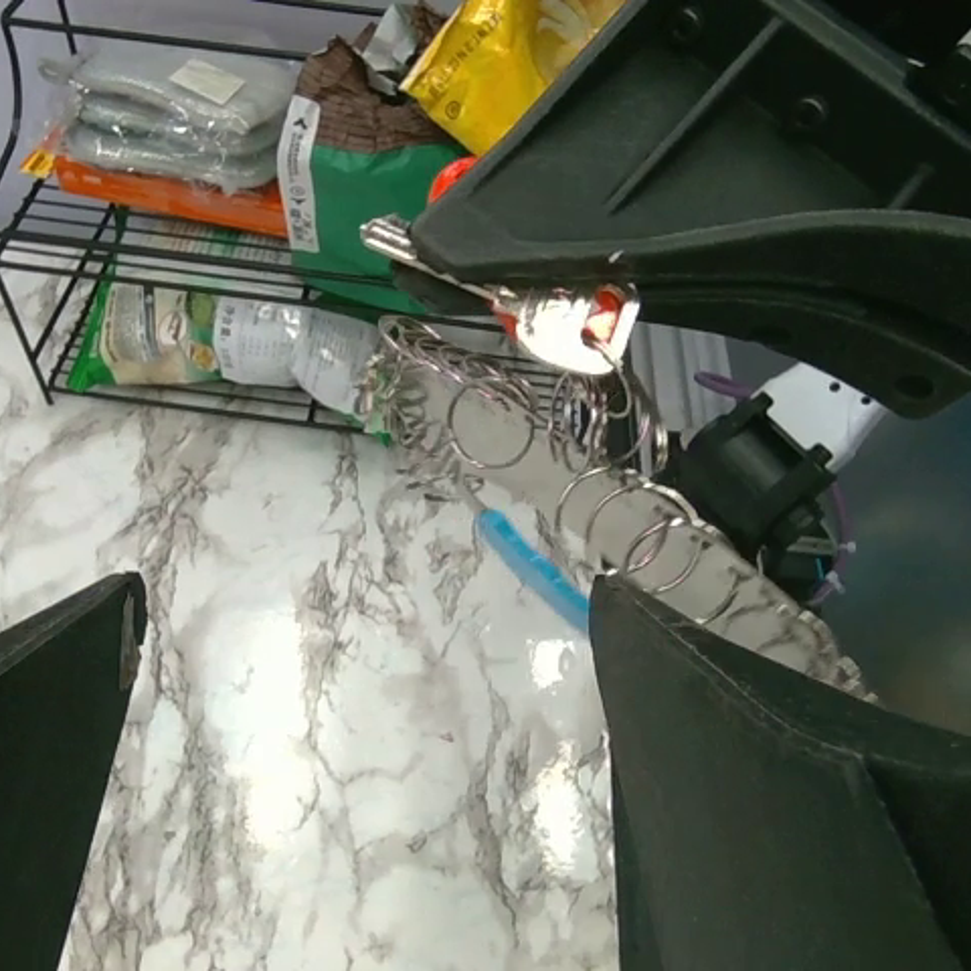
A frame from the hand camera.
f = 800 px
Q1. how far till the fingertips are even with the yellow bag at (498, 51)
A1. About 14 inches, forward only.

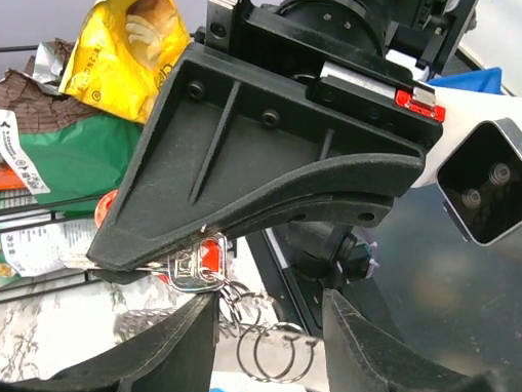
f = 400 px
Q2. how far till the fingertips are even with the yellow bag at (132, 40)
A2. About 13 inches, forward only.

